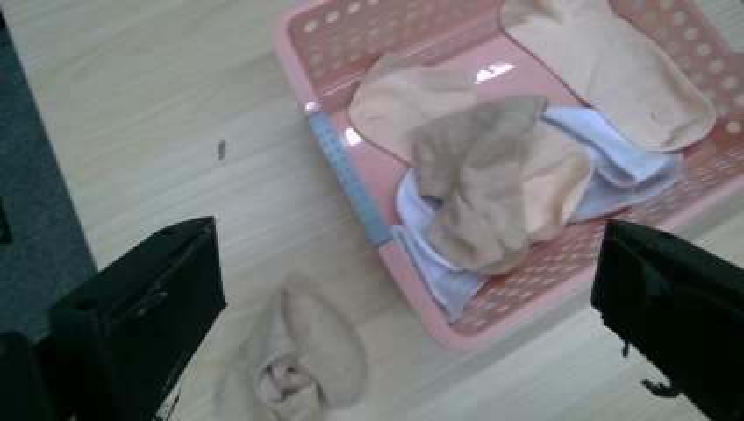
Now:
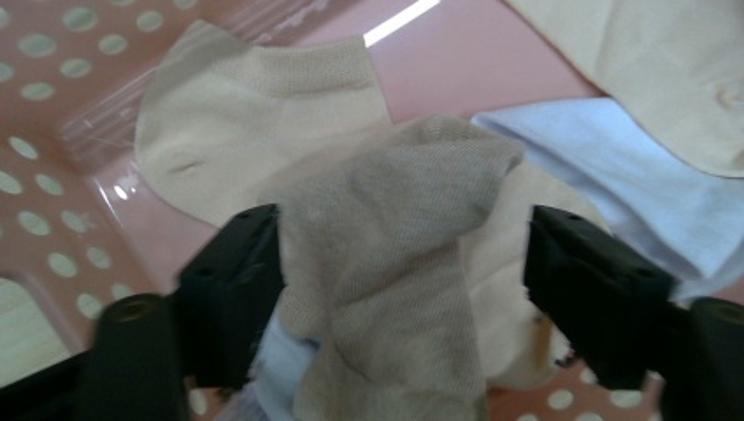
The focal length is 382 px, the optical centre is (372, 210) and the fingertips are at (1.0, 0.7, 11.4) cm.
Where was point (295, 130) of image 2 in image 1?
[430, 107]
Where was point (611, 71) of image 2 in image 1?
[593, 95]
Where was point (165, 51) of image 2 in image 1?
[373, 63]
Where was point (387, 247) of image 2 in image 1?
[491, 137]
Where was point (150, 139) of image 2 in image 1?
[359, 102]
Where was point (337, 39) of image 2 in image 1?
[455, 66]
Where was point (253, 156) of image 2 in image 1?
[408, 117]
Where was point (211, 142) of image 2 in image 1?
[388, 108]
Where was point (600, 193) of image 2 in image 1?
[587, 144]
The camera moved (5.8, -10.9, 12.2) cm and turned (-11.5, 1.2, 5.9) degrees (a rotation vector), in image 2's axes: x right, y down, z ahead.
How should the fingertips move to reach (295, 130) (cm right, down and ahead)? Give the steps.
Same point in image 1: (430, 107)
Lens distortion: small
Corrected for the turn = (430, 107) rotated by (11.5, -1.2, -5.9) degrees = (410, 14)
Parallax in y = 14 - 130 = -116 px
Pixels from centre = 14 - 210 = -196 px
Depth = (focal length * move down - pixels from centre * move ahead) / parallax = (382 * (-10.9) - (-196) * 12.2) / (-116) = (-4163.8 - (-2391.2)) / (-116) = -1772.6 / (-116) = 15.3 cm
Right of the camera = (x - centre x) * depth / focal length = (295 - 372) * 15.3 / 382 = -3.1 cm
Down from the camera = (y - centre y) * depth / focal length = (130 - 210) * 15.3 / 382 = -3.2 cm
Offset = (right, down, depth) - fingertips = (-3.1, -3.2, 15.3) - (1.0, 0.7, 11.4) = (-4.1, -3.9, 3.9) cm
Would the fingertips close on that exact spot? no
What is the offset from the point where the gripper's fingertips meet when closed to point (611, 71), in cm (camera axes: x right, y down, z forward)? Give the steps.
Same point in image 1: (593, 95)
Lens distortion: small
Corrected for the turn = (593, 95) rotated by (11.5, -1.2, -5.9) degrees = (584, -18)
Parallax in y = -18 - 71 = -89 px
Pixels from centre = -18 - 210 = -228 px
Depth = (focal length * move down - pixels from centre * move ahead) / parallax = (382 * (-10.9) - (-228) * 12.2) / (-89) = (-4163.8 - (-2781.6)) / (-89) = -1382.2 / (-89) = 15.5 cm
Right of the camera = (x - centre x) * depth / focal length = (611 - 372) * 15.5 / 382 = 9.7 cm
Down from the camera = (y - centre y) * depth / focal length = (71 - 210) * 15.5 / 382 = -5.6 cm
Offset = (right, down, depth) - fingertips = (9.7, -5.6, 15.5) - (1.0, 0.7, 11.4) = (8.7, -6.3, 4.1) cm
Would the fingertips close on that exact spot? no
